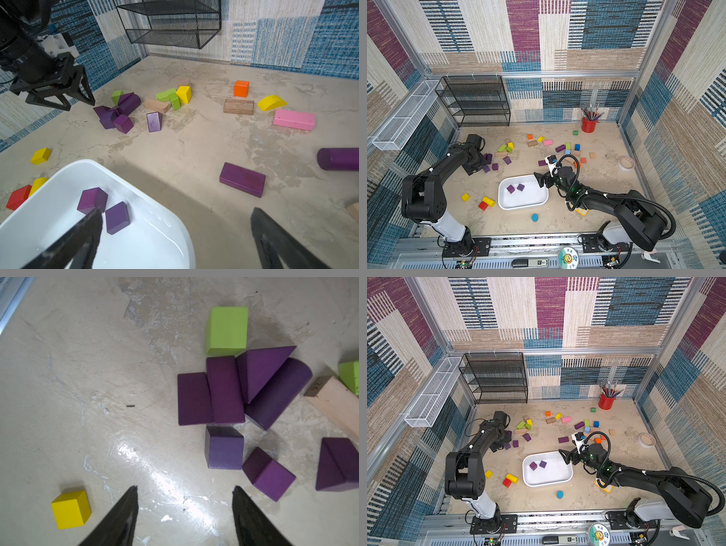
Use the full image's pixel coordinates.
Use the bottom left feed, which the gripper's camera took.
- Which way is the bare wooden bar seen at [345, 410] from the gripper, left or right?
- right
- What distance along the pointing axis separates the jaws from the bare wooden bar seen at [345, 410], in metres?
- 0.064 metres
